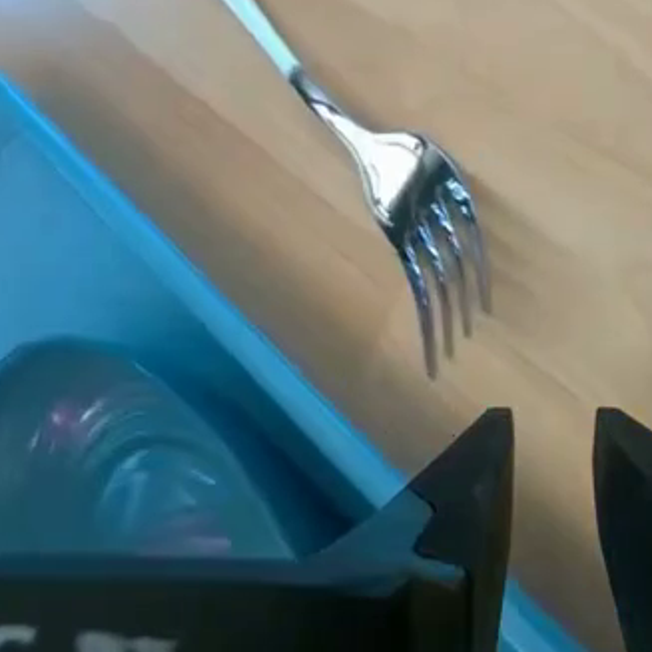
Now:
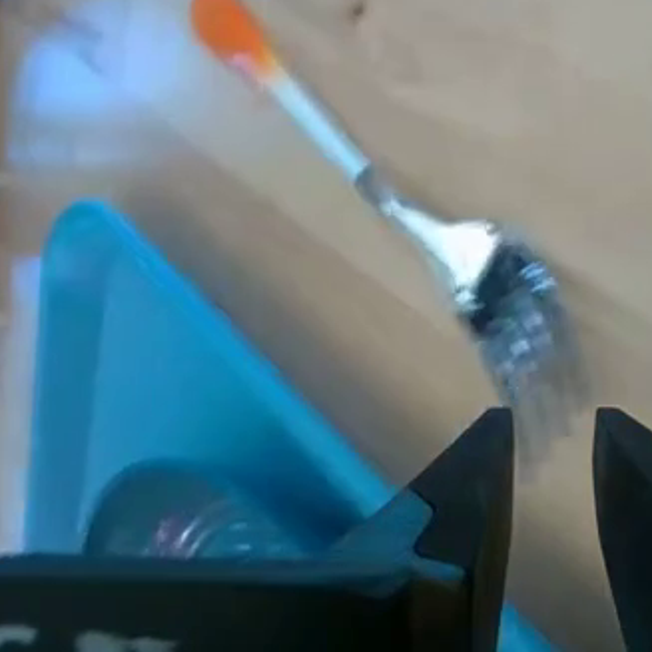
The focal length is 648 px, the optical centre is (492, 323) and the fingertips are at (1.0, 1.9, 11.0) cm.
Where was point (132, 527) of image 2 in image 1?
[22, 407]
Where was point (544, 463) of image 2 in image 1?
[446, 360]
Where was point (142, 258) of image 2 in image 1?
[44, 135]
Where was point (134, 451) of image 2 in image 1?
[28, 330]
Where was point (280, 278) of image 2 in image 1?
[197, 169]
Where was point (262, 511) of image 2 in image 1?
[171, 395]
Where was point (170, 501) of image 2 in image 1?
[69, 382]
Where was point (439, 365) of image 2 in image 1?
[354, 259]
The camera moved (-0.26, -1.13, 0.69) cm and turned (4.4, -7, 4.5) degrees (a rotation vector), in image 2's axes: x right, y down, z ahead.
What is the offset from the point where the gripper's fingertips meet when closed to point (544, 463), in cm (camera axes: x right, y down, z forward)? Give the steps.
Match in image 1: (446, 360)
Lens distortion: small
Without the rotation = (446, 360) rotated by (-4.4, 7, -4.5) degrees = (530, 411)
Parallax in y = 411 - 463 = -52 px
Pixels from centre = 411 - 323 = 88 px
Depth = (focal length * move down - pixels from centre * move ahead) / parallax = (648 * (-1.13) - 88 * 0.69) / (-52) = (-732.24 - 60.72) / (-52) = -792.96 / (-52) = 15.2 cm
Right of the camera = (x - centre x) * depth / focal length = (544 - 492) * 15.2 / 648 = 1.2 cm
Down from the camera = (y - centre y) * depth / focal length = (463 - 323) * 15.2 / 648 = 3.3 cm
Offset = (right, down, depth) - fingertips = (1.2, 3.3, 15.2) - (1.0, 1.9, 11.0) = (0.2, 1.4, 4.2) cm
Between the fingers? no
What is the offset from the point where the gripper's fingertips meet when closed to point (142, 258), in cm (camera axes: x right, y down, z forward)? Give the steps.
Match in image 1: (44, 135)
Lens distortion: small, but the parallax is too slight for a reliable depth
Depth by eye: about 22.7 cm
Right of the camera = (x - centre x) * depth / focal length = (142 - 492) * 22.7 / 648 = -12.3 cm
Down from the camera = (y - centre y) * depth / focal length = (258 - 323) * 22.7 / 648 = -2.3 cm
Offset = (right, down, depth) - fingertips = (-12.3, -2.3, 22.7) - (1.0, 1.9, 11.0) = (-13.3, -4.2, 11.7) cm
Between the fingers? no
